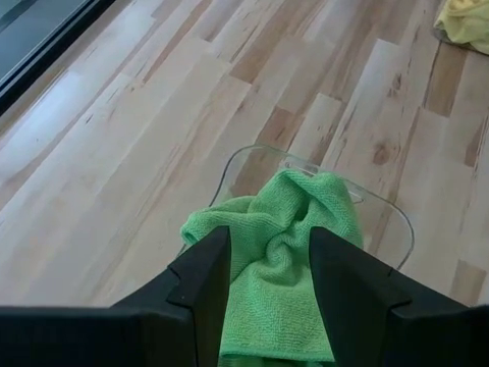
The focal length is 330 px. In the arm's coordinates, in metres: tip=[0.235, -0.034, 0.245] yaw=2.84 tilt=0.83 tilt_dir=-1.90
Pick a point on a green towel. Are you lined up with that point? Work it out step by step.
Green towel: pixel (274, 330)
Where the gripper would land if lowered vertically: (252, 306)
Gap right in the picture ≈ 0.015 m
Gap up in the picture ≈ -0.017 m
Picture right, in the arm's axes = (cos(yaw), sin(yaw)) = (cos(2.84), sin(2.84)) = (-0.955, 0.297)
Picture up, in the arm's axes = (-sin(yaw), cos(yaw)) = (-0.297, -0.955)
Move = gap right · picture right + gap up · picture up = 0.015 · (-0.955, 0.297) + (-0.017) · (-0.297, -0.955) = (-0.009, 0.021) m
Target = tip + move = (0.235, -0.034) + (-0.009, 0.021) = (0.226, -0.013) m
Length of the move = √((-0.009)² + 0.021²) = 0.023 m
Lined up (within 0.02 m)? 0.023 ≥ 0.02, so no
